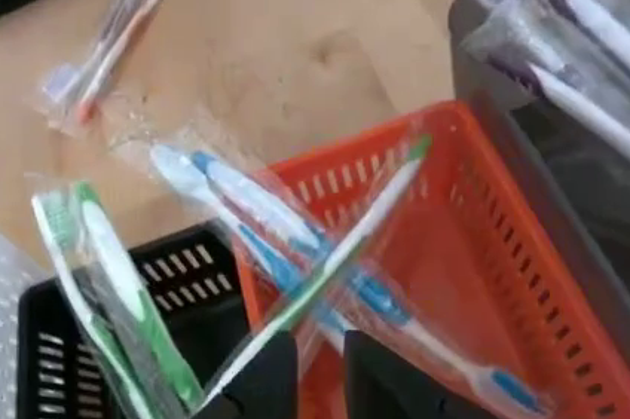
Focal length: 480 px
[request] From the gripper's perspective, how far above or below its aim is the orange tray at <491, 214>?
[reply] up 6 mm
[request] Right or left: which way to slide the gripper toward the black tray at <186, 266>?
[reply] left
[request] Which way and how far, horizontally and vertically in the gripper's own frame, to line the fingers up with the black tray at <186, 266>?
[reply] left 51 mm, then down 25 mm
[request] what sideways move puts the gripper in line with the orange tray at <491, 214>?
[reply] right 82 mm
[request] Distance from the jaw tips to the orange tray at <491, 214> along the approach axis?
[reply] 101 mm
